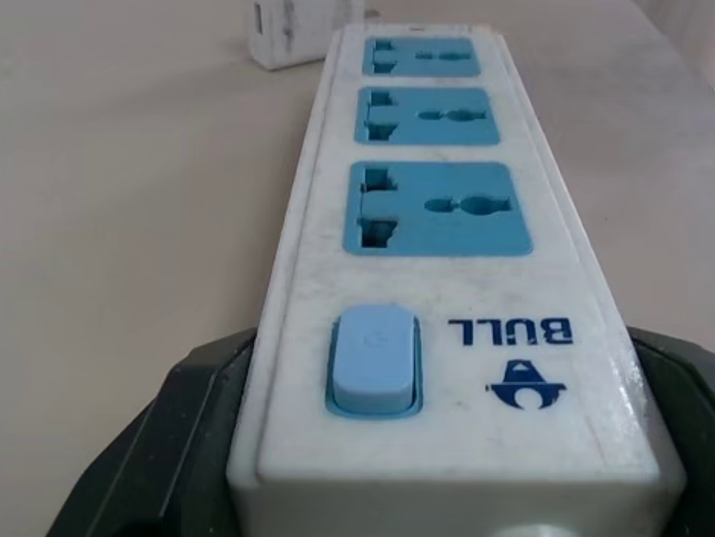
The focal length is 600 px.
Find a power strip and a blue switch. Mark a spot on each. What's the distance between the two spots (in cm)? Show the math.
Power strip: pixel (452, 432), depth ~ 7.7 cm
Blue switch: pixel (373, 374), depth ~ 8.0 cm
Offset in the image plane ~ 1.2 cm
Depth offset = 8.0 - 7.7 = 0.3 cm
Total distance = sqrt(offset in the image plane**2 + depth offset**2) = sqrt(1.2**2 + 0.3**2) = 1.2 cm
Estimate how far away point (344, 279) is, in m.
0.100
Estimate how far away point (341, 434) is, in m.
0.076
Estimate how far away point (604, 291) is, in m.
0.097
